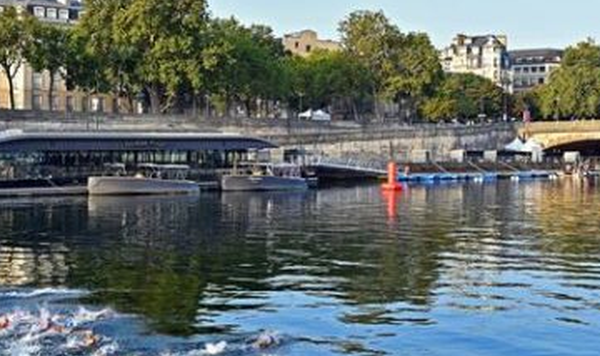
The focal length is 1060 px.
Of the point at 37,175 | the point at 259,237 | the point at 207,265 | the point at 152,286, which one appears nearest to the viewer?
the point at 152,286

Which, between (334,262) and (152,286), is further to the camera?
(334,262)

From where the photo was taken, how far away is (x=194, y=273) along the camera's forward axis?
35768 millimetres

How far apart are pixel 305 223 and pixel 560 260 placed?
60.5ft

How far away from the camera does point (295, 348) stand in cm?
2311

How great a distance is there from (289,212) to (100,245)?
2163 centimetres

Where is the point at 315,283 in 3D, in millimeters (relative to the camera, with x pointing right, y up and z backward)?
(515, -3392, -33740)

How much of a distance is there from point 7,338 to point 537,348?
38.7ft

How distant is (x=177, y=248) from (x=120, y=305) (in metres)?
14.8

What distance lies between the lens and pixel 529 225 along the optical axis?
57.1 m

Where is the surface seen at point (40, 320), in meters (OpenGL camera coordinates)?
(-6.03, -3.33, -24.80)

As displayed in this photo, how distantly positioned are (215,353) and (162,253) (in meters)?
19.9

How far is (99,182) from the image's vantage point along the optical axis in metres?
77.1

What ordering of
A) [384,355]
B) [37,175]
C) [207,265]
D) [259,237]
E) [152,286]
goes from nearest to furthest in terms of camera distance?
[384,355], [152,286], [207,265], [259,237], [37,175]

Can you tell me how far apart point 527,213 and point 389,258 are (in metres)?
27.2

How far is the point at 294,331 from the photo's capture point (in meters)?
25.1

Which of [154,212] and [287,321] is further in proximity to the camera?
[154,212]

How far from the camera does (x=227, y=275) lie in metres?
35.5

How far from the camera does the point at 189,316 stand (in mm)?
26963

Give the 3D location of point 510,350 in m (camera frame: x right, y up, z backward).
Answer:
(4.67, -3.82, -23.17)

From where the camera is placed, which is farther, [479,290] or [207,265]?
[207,265]

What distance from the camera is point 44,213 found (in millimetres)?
60895

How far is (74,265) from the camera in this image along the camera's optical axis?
37.4 m
